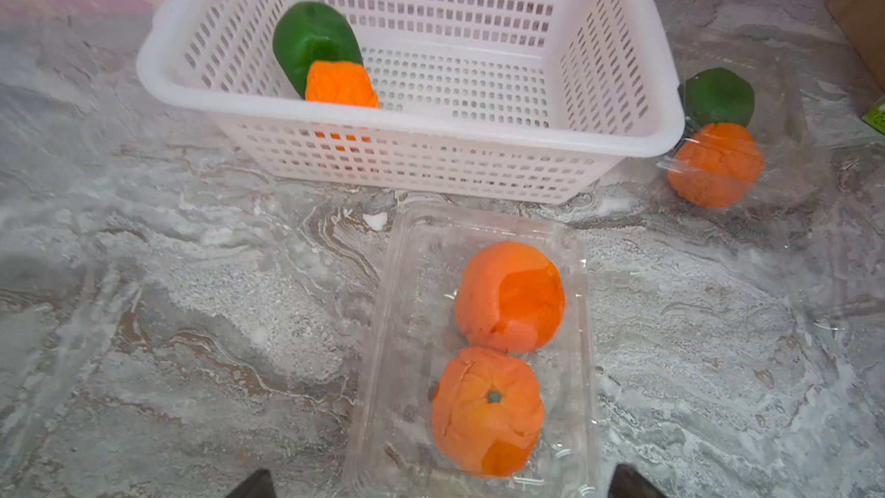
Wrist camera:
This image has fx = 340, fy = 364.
Could you tell me whether the bright orange at 486,405 would fit into a gap 4.4 cm wide? Yes or no?
No.

Which is nearer in depth, the container at 398,473 or the bright orange at 486,405?
The bright orange sits closer.

Range to the dark green fruit at 716,92?
Somewhere near 31.8 cm.

